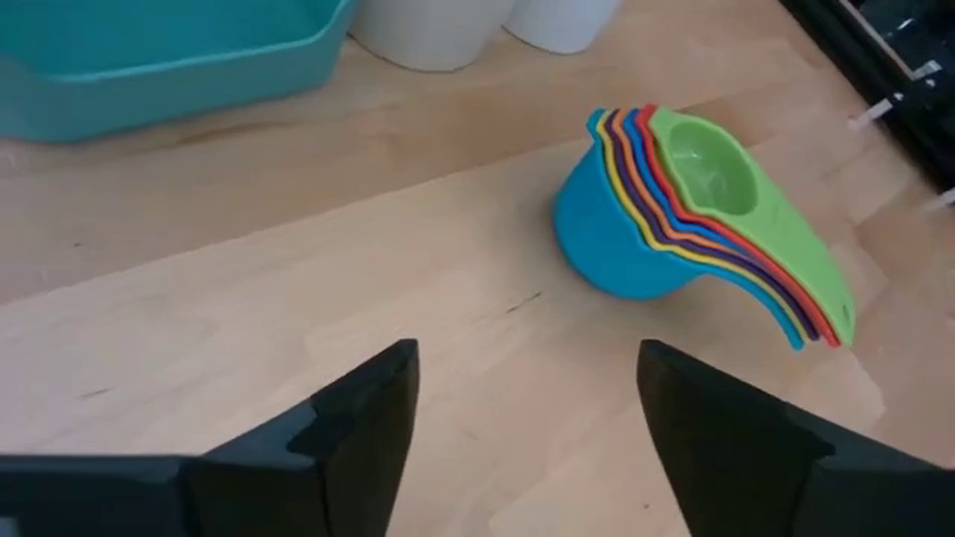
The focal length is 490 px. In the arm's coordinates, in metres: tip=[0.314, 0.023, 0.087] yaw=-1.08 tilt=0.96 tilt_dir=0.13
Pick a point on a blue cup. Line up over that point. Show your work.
Blue cup: pixel (612, 224)
Spot straight below the gripper: (400, 432)
Error right in the picture ≈ 0.073 m
Error up in the picture ≈ 0.086 m
Picture right, in the arm's axes = (cos(yaw), sin(yaw)) = (cos(-1.08), sin(-1.08)) = (0.471, -0.882)
Picture up, in the arm's axes = (-sin(yaw), cos(yaw)) = (0.882, 0.471)
Move = error right × picture right + error up × picture up = 0.073 × (0.471, -0.882) + 0.086 × (0.882, 0.471) = (0.110, -0.024) m
New position = tip + move = (0.314, 0.023) + (0.110, -0.024) = (0.424, -0.001) m
Length of the move = √(0.110² + (-0.024)²) = 0.113 m
Already lined up (within 0.02 m)? 0.113 ≥ 0.02, so no
